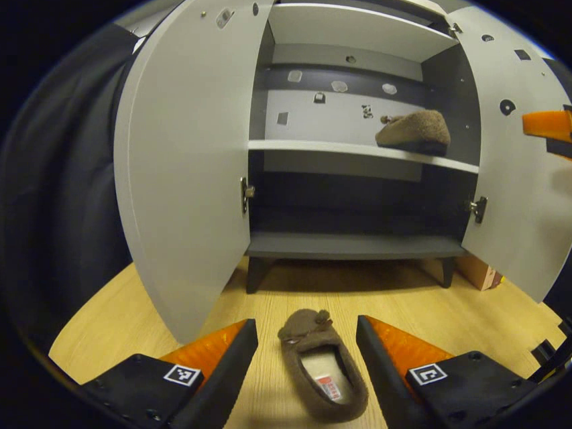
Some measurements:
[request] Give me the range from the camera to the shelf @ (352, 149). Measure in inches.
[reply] 12.5 in
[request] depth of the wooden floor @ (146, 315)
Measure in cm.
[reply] 31.7 cm
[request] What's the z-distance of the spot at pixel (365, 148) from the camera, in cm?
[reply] 31.4 cm
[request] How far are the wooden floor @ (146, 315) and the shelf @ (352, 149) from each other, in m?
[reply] 0.520 m
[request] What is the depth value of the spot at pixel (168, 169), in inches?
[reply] 5.5 in
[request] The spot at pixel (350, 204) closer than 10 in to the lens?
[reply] no
